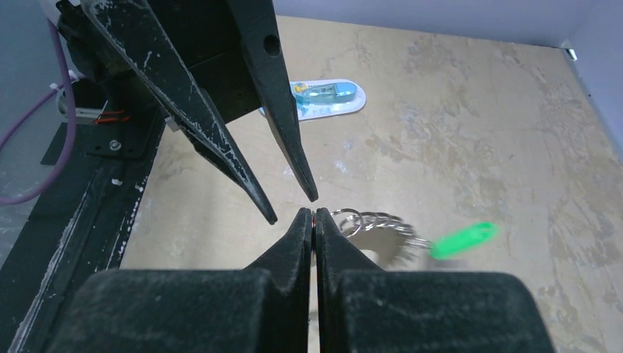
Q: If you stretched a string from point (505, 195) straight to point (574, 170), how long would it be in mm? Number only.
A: 142
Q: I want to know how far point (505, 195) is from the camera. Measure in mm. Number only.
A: 445
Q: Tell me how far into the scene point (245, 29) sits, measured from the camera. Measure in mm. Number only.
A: 139
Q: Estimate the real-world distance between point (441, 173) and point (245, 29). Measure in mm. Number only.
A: 381
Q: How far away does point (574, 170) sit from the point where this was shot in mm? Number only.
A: 483
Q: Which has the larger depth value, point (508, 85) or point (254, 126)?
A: point (508, 85)
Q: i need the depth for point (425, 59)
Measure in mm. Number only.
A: 573
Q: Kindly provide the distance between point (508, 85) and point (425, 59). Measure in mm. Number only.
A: 153
